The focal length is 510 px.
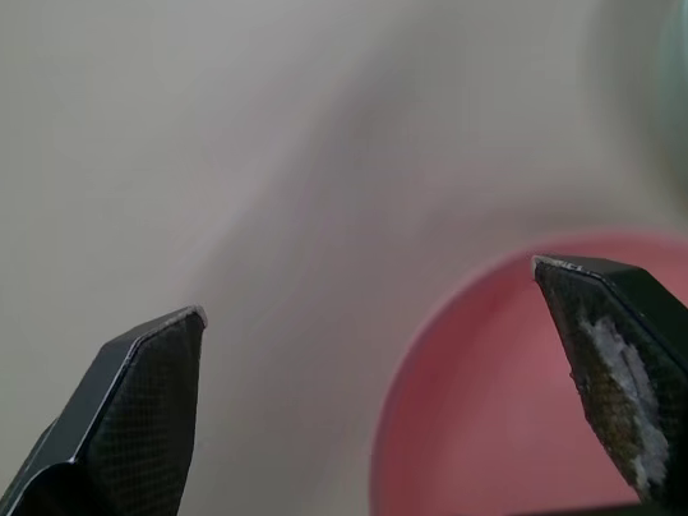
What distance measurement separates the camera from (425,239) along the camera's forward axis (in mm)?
185

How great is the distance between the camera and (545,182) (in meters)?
0.189

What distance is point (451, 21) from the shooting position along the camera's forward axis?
0.673ft

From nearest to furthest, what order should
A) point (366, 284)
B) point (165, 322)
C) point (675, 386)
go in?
point (675, 386)
point (165, 322)
point (366, 284)

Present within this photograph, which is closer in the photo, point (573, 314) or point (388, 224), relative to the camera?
point (573, 314)

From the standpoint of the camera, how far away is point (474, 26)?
205 millimetres

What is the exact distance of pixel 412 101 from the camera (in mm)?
197

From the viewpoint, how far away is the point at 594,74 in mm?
199

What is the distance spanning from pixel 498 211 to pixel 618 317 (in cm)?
11.7

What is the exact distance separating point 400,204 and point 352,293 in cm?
3.8

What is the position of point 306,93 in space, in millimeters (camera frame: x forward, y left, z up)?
(200, 15, 65)

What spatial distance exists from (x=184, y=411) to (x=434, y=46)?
0.173m

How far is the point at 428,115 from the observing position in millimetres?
196

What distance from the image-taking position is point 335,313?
180 mm

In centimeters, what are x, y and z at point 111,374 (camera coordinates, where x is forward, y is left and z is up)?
(7.0, 3.3, -1.7)

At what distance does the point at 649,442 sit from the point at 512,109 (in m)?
0.153

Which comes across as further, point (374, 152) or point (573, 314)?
point (374, 152)

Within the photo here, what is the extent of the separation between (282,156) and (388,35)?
65 millimetres

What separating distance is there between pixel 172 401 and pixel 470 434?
0.112 m

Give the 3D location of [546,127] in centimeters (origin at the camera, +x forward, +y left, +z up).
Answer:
(19.5, -7.7, 5.0)

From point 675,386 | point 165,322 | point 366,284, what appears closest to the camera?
point 675,386

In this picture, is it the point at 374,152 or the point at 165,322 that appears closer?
the point at 165,322

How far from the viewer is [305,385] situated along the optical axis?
0.171m
